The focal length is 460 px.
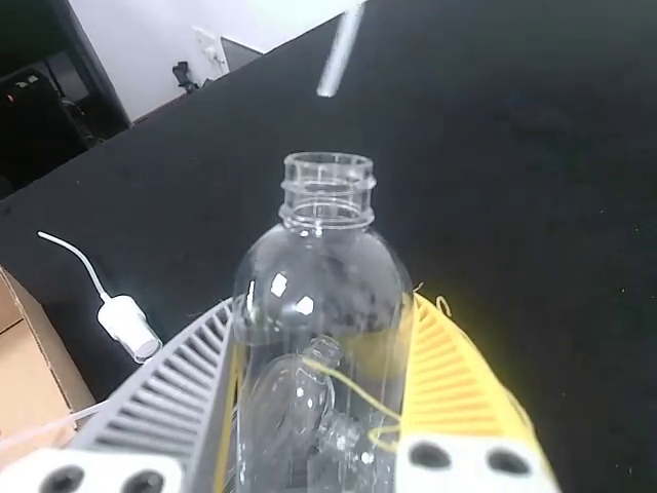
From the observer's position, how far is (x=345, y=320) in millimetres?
109

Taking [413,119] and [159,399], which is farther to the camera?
[413,119]

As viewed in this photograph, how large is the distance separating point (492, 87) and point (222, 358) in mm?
564

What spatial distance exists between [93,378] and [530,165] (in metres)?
0.42

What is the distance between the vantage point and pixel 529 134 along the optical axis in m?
0.46

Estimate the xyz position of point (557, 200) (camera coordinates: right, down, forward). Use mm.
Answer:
(182, -38, 372)

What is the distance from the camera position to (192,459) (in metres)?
0.08

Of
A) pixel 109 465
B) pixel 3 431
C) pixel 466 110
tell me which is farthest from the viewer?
pixel 466 110

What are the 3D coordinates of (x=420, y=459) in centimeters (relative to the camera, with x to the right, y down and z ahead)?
(1.5, 3.6, 7.9)

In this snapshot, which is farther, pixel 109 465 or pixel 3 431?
pixel 3 431

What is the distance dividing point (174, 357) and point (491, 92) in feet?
1.83

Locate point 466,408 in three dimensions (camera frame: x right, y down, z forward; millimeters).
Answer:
(27, 32, 92)

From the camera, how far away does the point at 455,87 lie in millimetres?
606

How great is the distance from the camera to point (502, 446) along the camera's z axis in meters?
0.08

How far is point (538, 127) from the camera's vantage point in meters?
0.46

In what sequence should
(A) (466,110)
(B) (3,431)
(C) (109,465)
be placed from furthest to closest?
(A) (466,110) → (B) (3,431) → (C) (109,465)

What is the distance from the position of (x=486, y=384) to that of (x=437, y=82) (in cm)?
61.1

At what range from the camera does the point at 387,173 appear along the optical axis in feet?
1.63

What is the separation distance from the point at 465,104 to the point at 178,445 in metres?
0.55

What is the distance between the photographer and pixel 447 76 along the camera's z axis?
0.64m

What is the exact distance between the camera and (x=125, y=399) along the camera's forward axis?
9.4 centimetres

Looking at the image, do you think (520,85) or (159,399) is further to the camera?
(520,85)

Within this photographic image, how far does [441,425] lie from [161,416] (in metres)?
0.05
